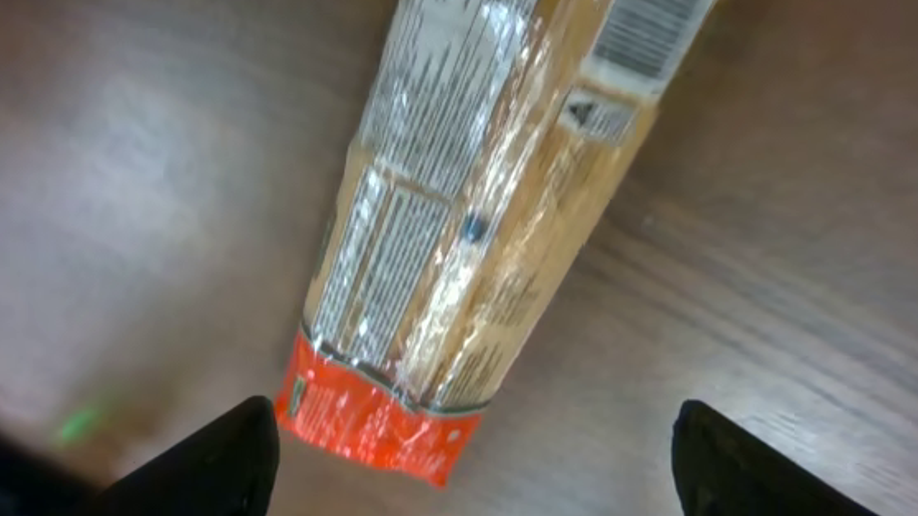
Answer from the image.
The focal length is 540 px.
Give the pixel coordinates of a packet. (478, 216)
